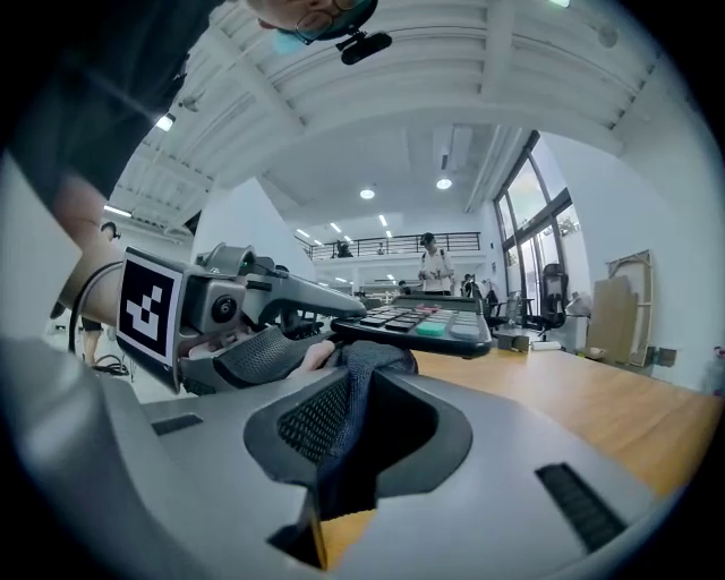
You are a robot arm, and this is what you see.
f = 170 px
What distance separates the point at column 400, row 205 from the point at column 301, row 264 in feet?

14.5

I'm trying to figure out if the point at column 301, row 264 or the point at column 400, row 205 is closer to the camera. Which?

point at column 301, row 264

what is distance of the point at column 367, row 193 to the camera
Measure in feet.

19.5

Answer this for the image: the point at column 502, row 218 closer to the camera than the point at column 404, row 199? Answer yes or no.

Yes.

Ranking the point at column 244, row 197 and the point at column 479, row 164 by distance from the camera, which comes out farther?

point at column 479, row 164

